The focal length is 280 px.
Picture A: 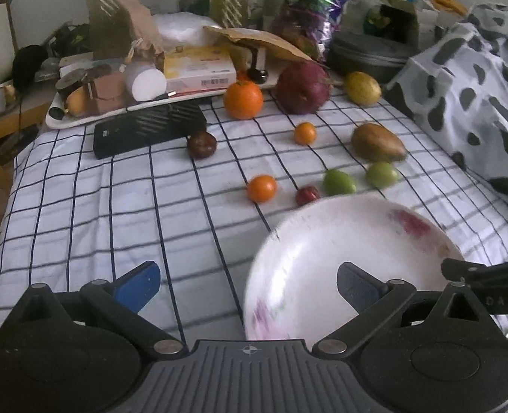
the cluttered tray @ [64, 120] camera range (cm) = 33
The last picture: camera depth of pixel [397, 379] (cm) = 4
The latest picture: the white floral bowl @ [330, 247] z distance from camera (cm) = 23
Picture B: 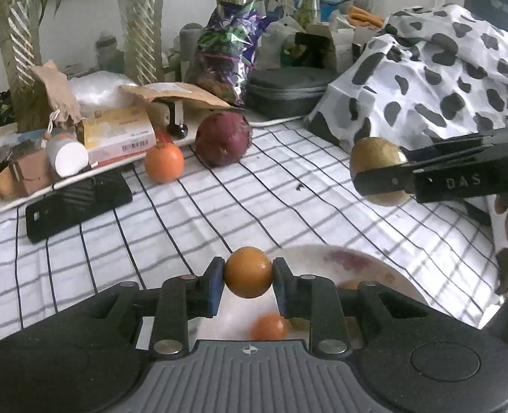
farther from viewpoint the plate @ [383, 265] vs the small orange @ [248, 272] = plate
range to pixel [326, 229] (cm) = 31
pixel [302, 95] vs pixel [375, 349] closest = pixel [375, 349]
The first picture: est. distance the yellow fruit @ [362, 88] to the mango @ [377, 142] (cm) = 14
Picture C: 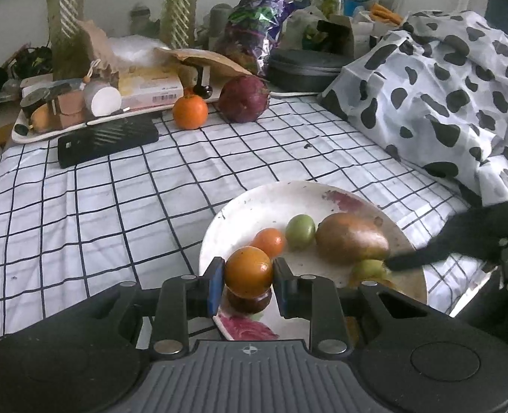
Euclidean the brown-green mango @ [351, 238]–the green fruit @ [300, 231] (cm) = 5
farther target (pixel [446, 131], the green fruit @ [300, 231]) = pixel [446, 131]
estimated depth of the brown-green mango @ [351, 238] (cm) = 23
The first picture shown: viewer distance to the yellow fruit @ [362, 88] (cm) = 38
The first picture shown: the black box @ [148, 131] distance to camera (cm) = 32
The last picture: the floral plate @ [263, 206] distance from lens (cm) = 27
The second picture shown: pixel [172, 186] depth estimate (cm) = 35
